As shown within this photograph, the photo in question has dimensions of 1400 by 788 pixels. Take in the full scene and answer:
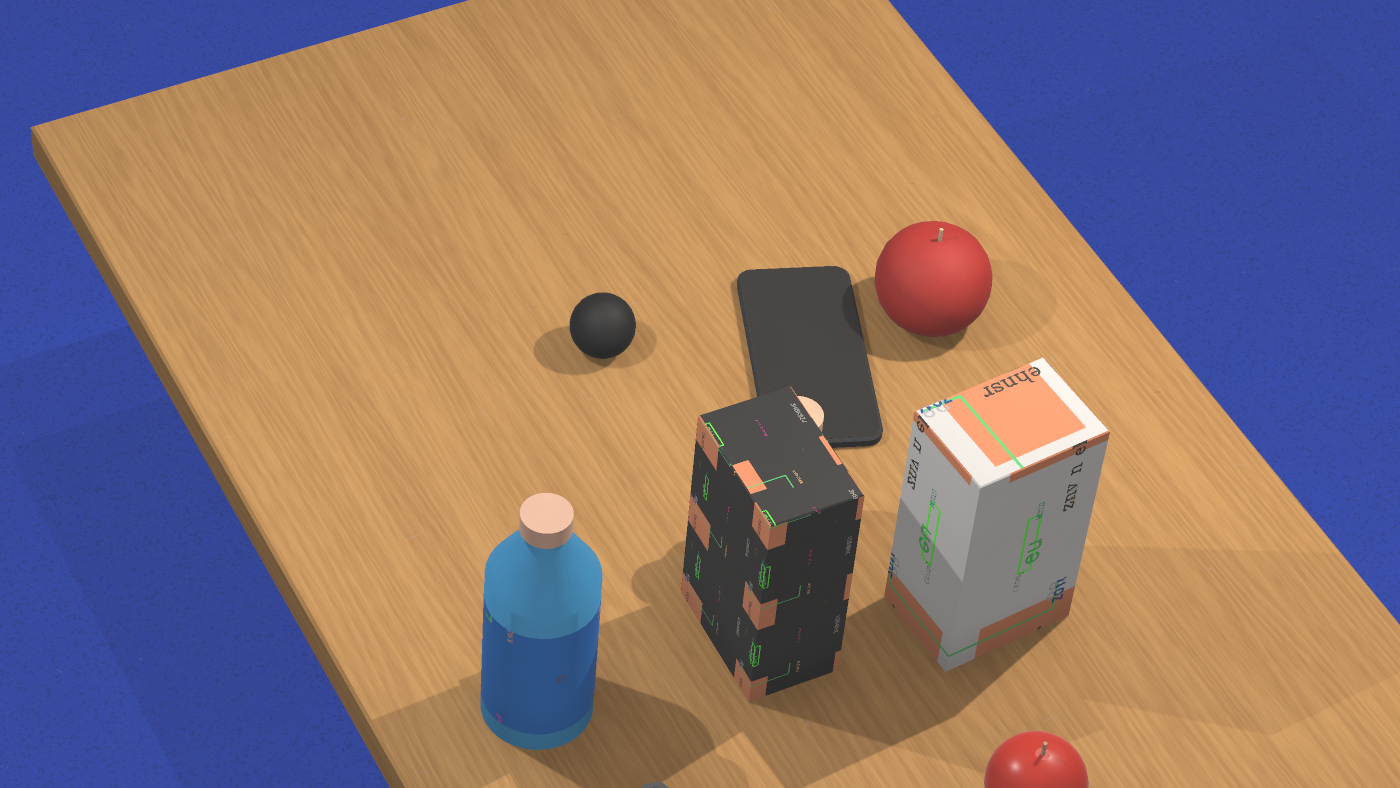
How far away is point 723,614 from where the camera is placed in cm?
209.0

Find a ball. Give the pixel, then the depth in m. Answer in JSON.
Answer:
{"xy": [602, 325], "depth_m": 2.246}

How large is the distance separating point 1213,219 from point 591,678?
5.952ft

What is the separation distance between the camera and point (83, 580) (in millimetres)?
3287

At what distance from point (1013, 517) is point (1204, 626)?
0.618 feet

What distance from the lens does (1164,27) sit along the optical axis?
392.3 cm

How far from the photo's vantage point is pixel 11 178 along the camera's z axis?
3.642m

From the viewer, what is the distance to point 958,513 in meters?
2.031

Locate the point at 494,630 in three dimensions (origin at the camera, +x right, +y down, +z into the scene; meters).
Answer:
(-0.117, 0.134, 2.000)

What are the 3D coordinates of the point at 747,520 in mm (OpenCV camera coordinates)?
(27, 72, 2007)

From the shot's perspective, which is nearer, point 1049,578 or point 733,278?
point 1049,578

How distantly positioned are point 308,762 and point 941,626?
1185mm

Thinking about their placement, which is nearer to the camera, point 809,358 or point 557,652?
point 557,652

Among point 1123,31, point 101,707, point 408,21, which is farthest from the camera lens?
point 1123,31

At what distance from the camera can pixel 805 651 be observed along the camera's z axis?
208.4cm

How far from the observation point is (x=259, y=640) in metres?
3.253

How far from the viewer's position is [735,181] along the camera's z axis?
94.40 inches

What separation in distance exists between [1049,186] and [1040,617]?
64.77 inches

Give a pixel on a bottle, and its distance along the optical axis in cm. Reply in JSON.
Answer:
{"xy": [540, 629], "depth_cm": 197.9}
